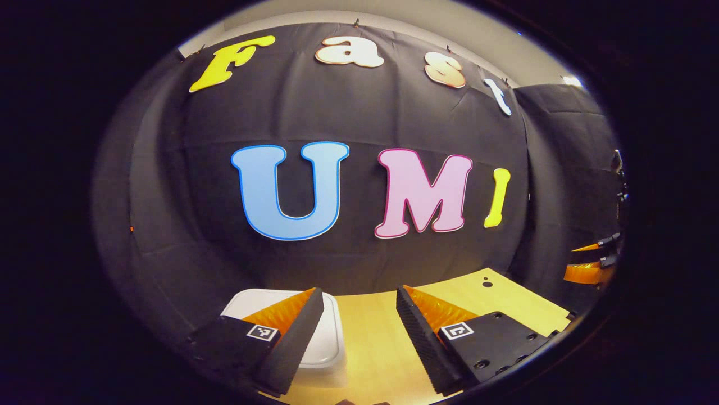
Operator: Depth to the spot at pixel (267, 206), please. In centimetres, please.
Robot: I'd say 47.2 cm.
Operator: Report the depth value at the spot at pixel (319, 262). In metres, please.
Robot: It's about 0.569 m away.
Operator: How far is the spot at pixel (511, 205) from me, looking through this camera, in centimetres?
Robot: About 60.9 cm.
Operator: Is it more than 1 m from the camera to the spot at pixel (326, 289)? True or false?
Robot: False.
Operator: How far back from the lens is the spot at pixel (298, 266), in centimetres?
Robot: The spot at pixel (298, 266) sits about 56.2 cm away.
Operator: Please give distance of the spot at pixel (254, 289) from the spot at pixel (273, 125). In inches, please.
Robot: I get 18.8 in.
